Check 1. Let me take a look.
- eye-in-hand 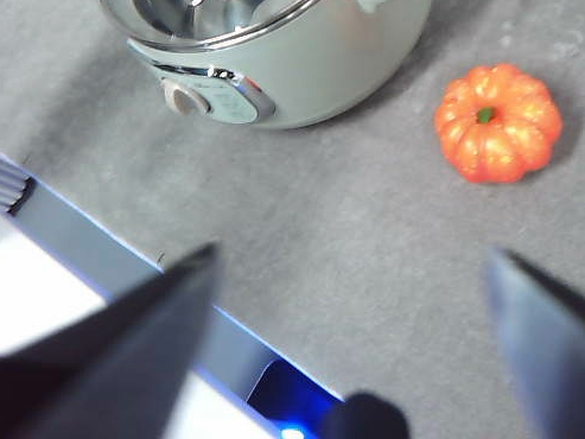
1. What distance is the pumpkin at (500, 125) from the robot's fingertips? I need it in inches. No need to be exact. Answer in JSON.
{"value_in": 9}
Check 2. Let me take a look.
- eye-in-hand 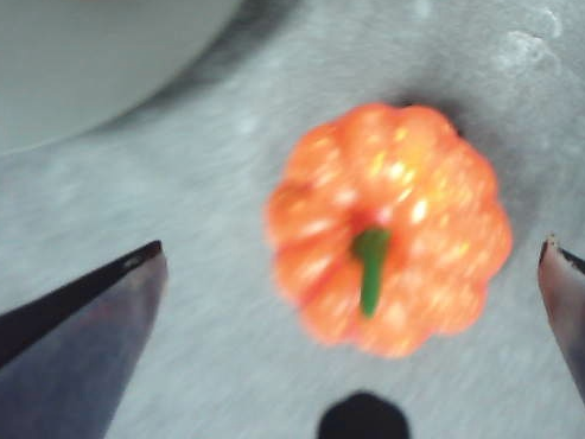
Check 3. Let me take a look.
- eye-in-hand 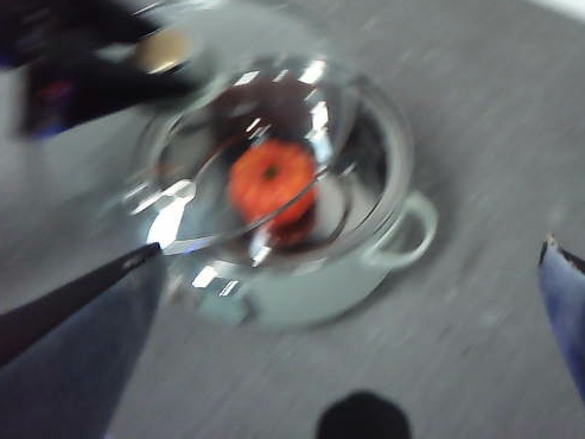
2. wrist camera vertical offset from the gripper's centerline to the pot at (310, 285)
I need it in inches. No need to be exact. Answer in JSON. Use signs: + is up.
{"up_in": -7}
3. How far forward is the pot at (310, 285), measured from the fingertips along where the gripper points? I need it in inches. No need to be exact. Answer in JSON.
{"value_in": 9}
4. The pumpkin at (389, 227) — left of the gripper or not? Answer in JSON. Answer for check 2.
{"value": false}
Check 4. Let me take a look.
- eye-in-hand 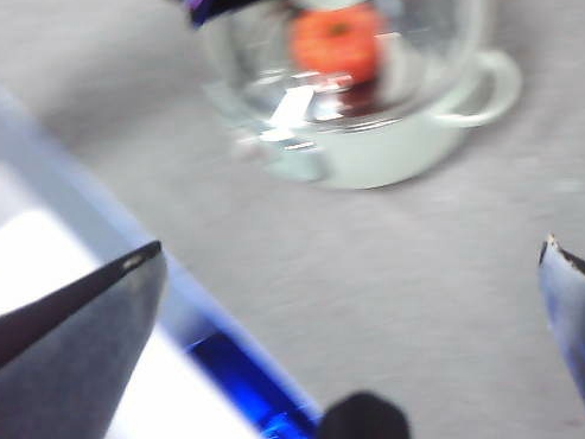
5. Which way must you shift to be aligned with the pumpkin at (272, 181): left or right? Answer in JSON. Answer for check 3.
{"value": "left"}
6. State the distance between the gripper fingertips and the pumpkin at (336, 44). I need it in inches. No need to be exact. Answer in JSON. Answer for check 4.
{"value_in": 14}
